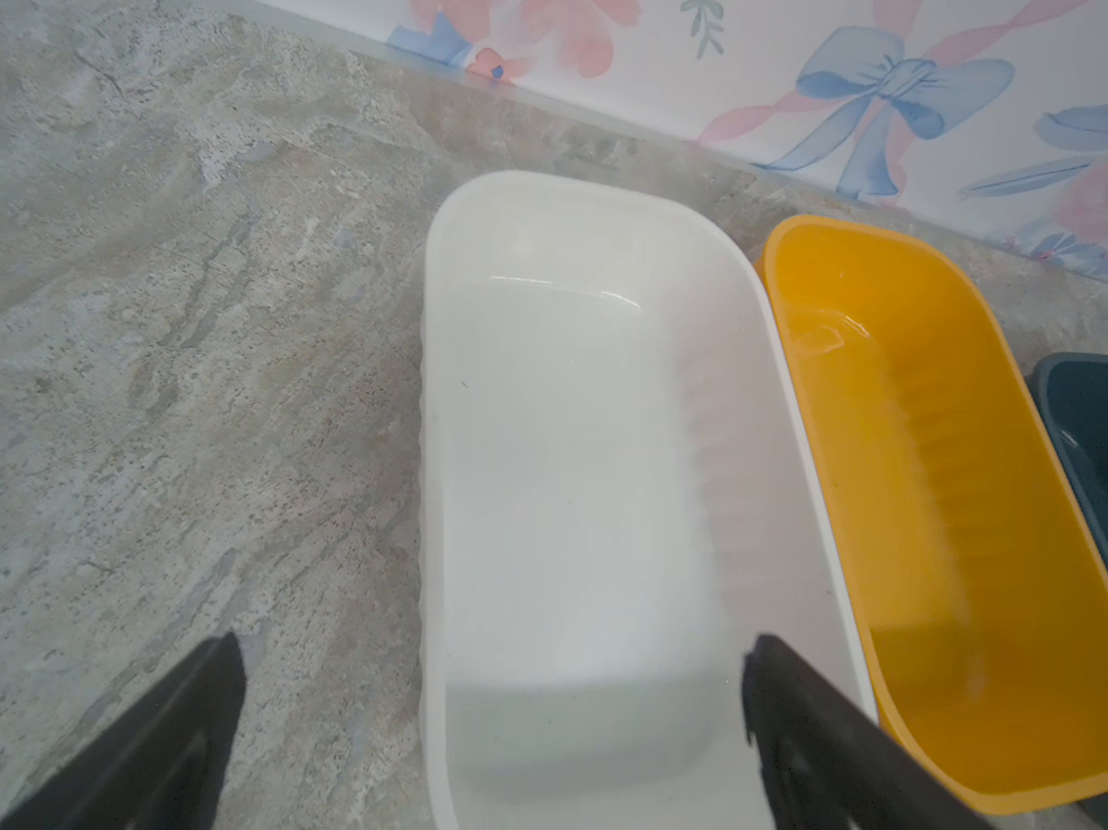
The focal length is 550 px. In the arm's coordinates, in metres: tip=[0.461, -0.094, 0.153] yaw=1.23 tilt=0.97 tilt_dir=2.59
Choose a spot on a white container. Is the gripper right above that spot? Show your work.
White container: at (628, 536)
Where the gripper would land: (378, 659)
Error right in the picture ≈ 0.112 m
Error up in the picture ≈ 0.046 m
Picture right, in the arm's axes = (cos(yaw), sin(yaw)) = (cos(1.23), sin(1.23)) = (0.334, 0.942)
Picture up, in the arm's axes = (-sin(yaw), cos(yaw)) = (-0.942, 0.334)
Move = error right × picture right + error up × picture up = 0.112 × (0.334, 0.942) + 0.046 × (-0.942, 0.334) = (-0.006, 0.121) m
Goal = tip + move = (0.461, -0.094) + (-0.006, 0.121) = (0.455, 0.027) m
Length of the move = √((-0.006)² + 0.121²) = 0.121 m
Lined up (within 0.02 m)? 0.121 ≥ 0.02, so no
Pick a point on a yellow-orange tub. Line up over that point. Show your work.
Yellow-orange tub: at (1007, 670)
Where the gripper would land: (378, 659)
Error right in the picture ≈ 0.302 m
Error up in the picture ≈ -0.008 m
Picture right, in the arm's axes = (cos(yaw), sin(yaw)) = (cos(1.23), sin(1.23)) = (0.334, 0.942)
Picture up, in the arm's axes = (-sin(yaw), cos(yaw)) = (-0.942, 0.334)
Move = error right × picture right + error up × picture up = 0.302 × (0.334, 0.942) + (-0.008) × (-0.942, 0.334) = (0.108, 0.282) m
Goal = tip + move = (0.461, -0.094) + (0.108, 0.282) = (0.569, 0.188) m
Length of the move = √(0.108² + 0.282²) = 0.302 m
Lined up to begin with (within 0.02 m)? 0.302 ≥ 0.02, so no
